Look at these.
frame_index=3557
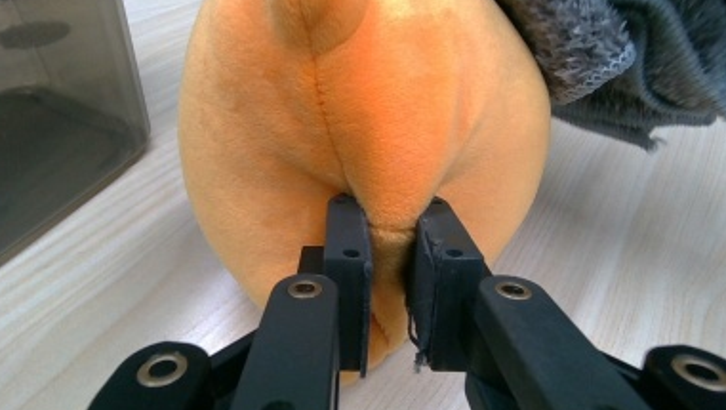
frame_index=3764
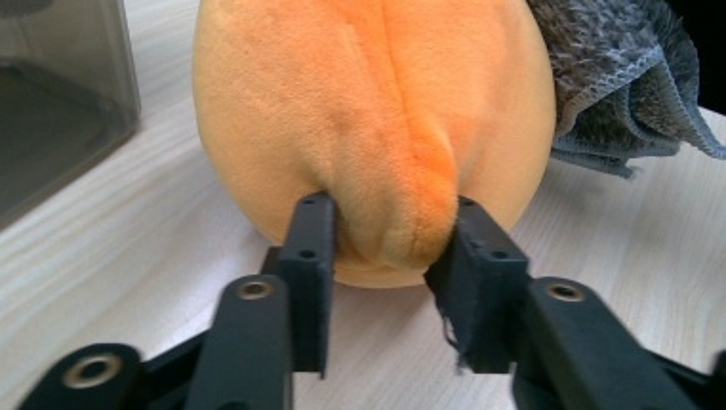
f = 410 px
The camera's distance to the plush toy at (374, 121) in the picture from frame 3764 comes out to 8.7cm.
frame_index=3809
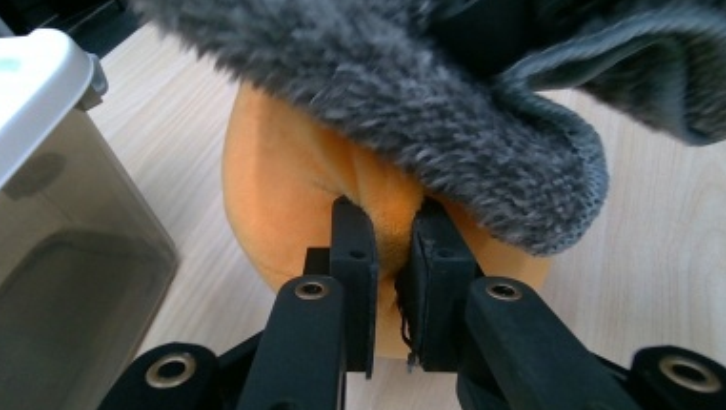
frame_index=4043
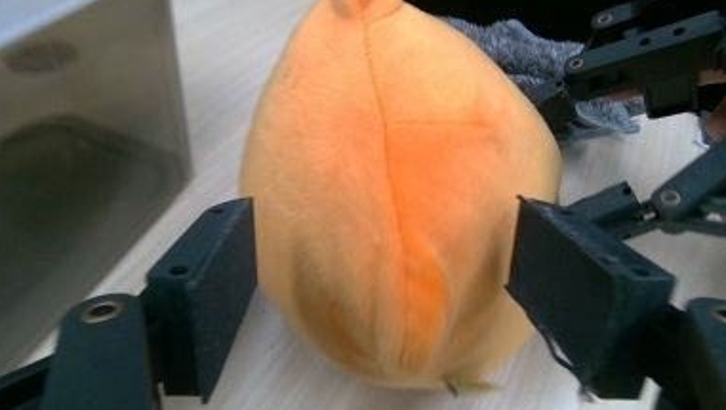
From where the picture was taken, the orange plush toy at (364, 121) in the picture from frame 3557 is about 8.4cm away.
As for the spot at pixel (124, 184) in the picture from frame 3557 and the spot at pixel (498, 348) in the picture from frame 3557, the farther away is the spot at pixel (124, 184) in the picture from frame 3557.
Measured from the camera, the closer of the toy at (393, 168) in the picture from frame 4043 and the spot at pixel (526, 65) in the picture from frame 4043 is the toy at (393, 168) in the picture from frame 4043.
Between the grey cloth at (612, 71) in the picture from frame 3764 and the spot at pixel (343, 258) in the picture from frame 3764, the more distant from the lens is the grey cloth at (612, 71) in the picture from frame 3764.
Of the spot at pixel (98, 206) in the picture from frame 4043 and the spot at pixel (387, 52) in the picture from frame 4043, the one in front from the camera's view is the spot at pixel (387, 52) in the picture from frame 4043.
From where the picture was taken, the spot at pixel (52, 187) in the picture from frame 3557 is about 17.3cm away.
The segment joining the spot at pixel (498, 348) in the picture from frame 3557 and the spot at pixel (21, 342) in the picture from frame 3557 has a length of 16.8cm.
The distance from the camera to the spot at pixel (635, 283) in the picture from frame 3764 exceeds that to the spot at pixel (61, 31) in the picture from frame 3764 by 3.6cm.
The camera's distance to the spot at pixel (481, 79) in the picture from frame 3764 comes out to 9.3cm.
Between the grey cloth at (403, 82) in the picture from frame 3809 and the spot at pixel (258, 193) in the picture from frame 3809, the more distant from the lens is the spot at pixel (258, 193) in the picture from frame 3809.
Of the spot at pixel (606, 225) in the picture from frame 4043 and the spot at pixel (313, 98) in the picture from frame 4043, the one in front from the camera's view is the spot at pixel (313, 98) in the picture from frame 4043.
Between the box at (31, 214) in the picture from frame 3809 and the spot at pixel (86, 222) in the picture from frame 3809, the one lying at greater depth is the spot at pixel (86, 222) in the picture from frame 3809.
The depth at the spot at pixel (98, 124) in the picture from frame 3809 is 35.5cm.
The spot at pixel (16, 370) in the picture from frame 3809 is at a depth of 15.3cm.
